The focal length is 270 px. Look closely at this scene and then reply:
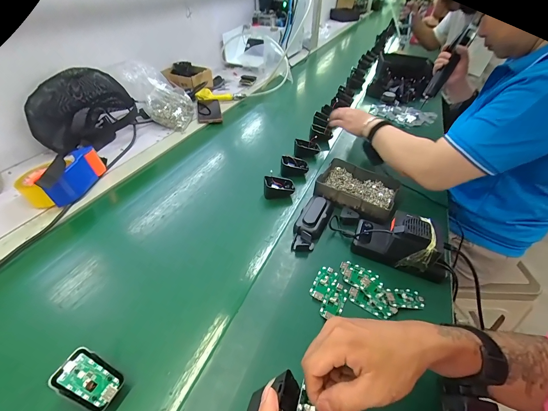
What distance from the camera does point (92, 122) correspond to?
0.791 meters

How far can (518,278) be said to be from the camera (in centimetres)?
73.1

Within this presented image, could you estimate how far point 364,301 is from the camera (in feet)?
1.356

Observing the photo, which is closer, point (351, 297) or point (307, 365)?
point (307, 365)

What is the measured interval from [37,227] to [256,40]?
1206 mm

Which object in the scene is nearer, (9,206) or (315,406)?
(315,406)

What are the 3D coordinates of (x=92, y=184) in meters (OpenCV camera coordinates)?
(-0.408, -0.048, 0.605)

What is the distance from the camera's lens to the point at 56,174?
513mm

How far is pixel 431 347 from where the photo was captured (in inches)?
9.75

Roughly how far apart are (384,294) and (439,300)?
9.5cm

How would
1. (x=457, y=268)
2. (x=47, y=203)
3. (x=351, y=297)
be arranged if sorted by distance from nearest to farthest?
(x=351, y=297) → (x=47, y=203) → (x=457, y=268)

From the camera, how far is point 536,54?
510 millimetres

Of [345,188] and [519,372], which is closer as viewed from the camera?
[519,372]

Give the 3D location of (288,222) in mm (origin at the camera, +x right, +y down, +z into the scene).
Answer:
(29, 34, 529)

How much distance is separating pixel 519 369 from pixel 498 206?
40.0 cm

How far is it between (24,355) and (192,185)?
1.269 feet

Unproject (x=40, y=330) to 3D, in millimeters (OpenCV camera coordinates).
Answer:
(-336, 180, 387)

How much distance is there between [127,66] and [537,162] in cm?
96.8

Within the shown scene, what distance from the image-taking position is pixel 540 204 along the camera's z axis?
557 mm

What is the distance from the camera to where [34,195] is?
1.747 ft

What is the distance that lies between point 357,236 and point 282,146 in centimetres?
55.9

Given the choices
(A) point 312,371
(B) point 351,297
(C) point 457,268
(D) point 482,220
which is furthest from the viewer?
(C) point 457,268

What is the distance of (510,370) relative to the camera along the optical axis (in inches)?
11.30
